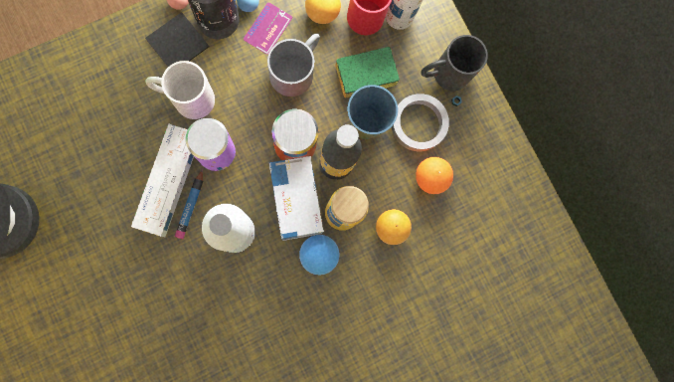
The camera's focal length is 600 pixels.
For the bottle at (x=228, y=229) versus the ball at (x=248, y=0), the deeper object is the ball.
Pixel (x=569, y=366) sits 1.05 m from the camera.
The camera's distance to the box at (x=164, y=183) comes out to 1.00 m.
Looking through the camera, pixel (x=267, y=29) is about 1.08 m away.
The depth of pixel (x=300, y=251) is 1.00 m.
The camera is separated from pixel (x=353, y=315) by 1.03 m.
